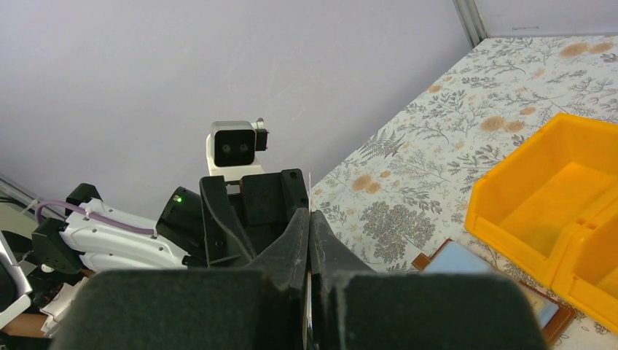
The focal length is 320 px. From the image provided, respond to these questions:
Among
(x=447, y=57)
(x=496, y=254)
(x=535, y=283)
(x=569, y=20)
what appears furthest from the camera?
(x=447, y=57)

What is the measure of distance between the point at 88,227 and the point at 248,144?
0.271m

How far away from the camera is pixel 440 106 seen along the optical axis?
685 mm

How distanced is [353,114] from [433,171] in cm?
29.2

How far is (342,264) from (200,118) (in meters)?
0.665

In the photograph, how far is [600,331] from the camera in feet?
0.960

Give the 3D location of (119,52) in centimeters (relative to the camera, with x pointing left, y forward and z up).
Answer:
(36.4, 58.9, 23.8)

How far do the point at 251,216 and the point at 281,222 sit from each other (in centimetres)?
3.0

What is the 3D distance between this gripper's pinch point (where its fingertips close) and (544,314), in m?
0.313

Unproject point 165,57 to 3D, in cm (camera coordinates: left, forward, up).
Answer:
(28.9, 61.6, 23.8)

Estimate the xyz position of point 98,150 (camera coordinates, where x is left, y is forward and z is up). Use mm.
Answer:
(437, 640, 58)

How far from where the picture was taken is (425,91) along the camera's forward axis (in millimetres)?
762

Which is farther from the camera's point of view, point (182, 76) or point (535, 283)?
point (182, 76)

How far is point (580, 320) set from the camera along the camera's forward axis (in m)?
0.305

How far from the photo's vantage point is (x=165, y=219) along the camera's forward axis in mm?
365

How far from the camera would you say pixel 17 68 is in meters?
0.552

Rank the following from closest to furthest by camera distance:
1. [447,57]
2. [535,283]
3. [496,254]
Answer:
[535,283] → [496,254] → [447,57]

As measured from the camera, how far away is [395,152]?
2.189ft

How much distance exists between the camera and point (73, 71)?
22.75 inches

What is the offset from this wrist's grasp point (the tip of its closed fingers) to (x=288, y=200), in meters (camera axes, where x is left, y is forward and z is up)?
(0.022, 0.156, -0.002)

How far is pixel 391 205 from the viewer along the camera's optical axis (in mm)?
566

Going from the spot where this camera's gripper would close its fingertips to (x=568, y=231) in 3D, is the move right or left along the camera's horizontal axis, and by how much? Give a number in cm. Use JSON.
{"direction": "right", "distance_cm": 24.1}

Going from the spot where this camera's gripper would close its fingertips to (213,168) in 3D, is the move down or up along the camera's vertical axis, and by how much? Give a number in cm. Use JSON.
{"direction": "up", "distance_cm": 2.9}

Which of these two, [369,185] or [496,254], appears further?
[369,185]

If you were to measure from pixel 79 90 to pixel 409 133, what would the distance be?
66.4 cm

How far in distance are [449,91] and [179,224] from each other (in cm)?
62.3
